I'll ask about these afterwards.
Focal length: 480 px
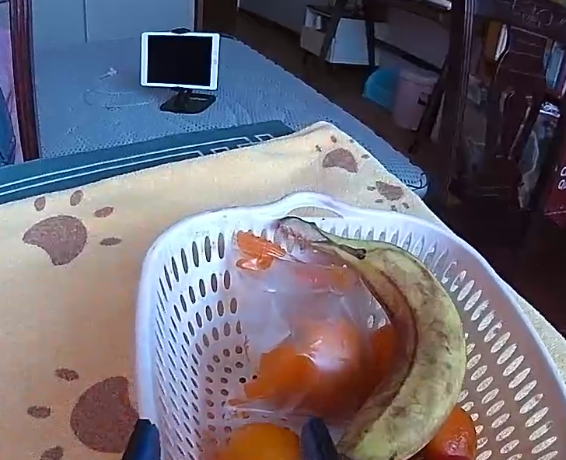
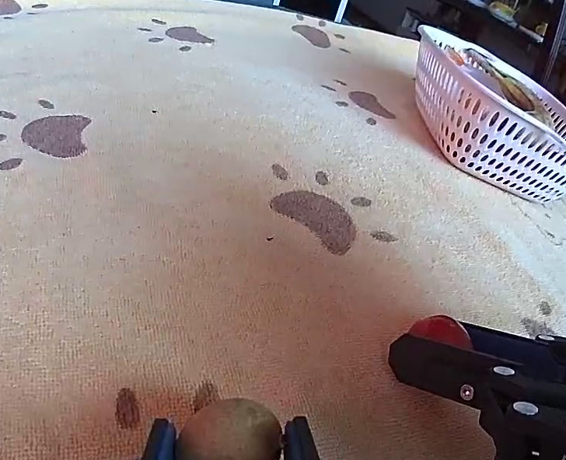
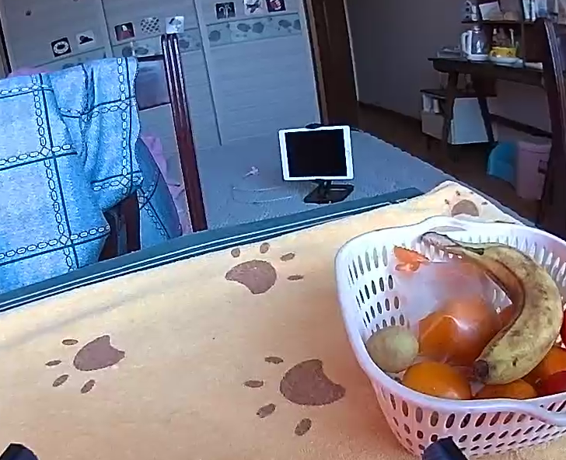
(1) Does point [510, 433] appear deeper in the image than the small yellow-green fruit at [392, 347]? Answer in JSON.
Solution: {"value": false}
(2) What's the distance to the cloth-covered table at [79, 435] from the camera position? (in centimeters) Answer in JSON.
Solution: {"value_cm": 26.0}
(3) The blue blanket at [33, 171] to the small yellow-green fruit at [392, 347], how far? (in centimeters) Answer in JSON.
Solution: {"value_cm": 55.1}
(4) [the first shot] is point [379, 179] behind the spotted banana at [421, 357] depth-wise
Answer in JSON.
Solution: {"value": true}
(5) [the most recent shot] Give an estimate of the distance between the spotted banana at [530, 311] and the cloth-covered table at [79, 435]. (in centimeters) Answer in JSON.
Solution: {"value_cm": 28.0}
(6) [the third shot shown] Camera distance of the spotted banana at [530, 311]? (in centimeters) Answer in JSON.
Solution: {"value_cm": 23.7}
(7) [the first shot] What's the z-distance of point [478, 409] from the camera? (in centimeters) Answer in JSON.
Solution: {"value_cm": 20.5}
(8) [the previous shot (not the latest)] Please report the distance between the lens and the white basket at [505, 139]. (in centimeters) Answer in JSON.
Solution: {"value_cm": 30.1}
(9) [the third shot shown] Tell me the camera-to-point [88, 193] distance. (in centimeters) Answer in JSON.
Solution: {"value_cm": 65.2}
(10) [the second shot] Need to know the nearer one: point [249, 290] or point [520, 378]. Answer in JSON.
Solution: {"value": "point [520, 378]"}
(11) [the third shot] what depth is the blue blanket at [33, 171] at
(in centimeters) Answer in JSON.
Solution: {"value_cm": 59.8}
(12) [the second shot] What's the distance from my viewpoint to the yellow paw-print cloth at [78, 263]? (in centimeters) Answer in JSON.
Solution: {"value_cm": 17.1}
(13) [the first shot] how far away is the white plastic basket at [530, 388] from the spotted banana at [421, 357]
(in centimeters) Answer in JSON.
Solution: {"value_cm": 5.7}
